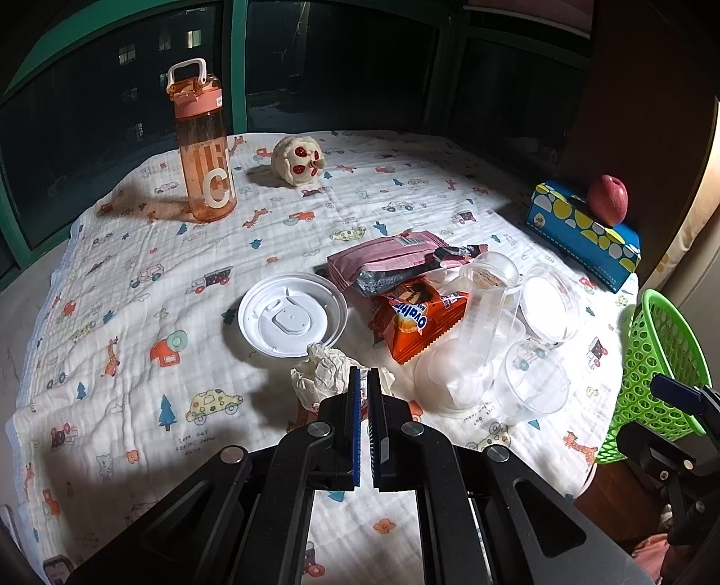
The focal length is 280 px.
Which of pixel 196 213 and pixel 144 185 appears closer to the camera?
pixel 196 213

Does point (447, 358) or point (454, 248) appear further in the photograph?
point (454, 248)

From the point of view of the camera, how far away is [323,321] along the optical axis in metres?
0.250

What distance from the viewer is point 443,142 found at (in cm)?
68.7

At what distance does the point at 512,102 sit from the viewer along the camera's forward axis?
526 mm

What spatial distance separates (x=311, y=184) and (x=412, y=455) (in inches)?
17.92

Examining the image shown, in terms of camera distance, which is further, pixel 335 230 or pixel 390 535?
pixel 335 230

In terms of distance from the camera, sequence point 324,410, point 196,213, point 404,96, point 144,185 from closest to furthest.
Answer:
point 324,410, point 196,213, point 144,185, point 404,96

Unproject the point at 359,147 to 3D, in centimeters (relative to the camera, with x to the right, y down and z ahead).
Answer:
(0.0, -38.9, 60.0)

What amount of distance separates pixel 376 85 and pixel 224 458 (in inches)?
32.27

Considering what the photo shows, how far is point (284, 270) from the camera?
0.293 metres

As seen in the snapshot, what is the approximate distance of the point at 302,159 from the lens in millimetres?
386

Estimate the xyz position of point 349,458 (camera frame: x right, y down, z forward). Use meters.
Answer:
(-0.003, 0.044, 0.071)

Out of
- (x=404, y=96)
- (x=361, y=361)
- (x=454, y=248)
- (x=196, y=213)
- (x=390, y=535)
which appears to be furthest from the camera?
(x=404, y=96)

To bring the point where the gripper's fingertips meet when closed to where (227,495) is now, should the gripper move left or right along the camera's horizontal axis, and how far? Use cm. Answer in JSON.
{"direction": "left", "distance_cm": 3.2}

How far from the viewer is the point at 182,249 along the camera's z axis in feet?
1.009

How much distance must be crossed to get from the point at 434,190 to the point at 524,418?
419 mm

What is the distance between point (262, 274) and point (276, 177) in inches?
10.56

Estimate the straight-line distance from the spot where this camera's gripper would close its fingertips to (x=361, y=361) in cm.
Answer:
9.8

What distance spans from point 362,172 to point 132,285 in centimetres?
43.8

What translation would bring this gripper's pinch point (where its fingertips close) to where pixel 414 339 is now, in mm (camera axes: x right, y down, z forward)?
(40, -10, 67)

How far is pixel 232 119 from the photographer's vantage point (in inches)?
17.11

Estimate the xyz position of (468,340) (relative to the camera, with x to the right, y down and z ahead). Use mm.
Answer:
(82, 26, 197)

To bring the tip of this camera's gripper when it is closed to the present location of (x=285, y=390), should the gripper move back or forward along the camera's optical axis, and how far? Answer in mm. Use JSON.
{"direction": "forward", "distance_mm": 74}

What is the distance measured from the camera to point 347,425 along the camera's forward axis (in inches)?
3.26

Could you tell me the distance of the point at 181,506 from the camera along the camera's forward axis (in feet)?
0.142

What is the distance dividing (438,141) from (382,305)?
0.698 meters
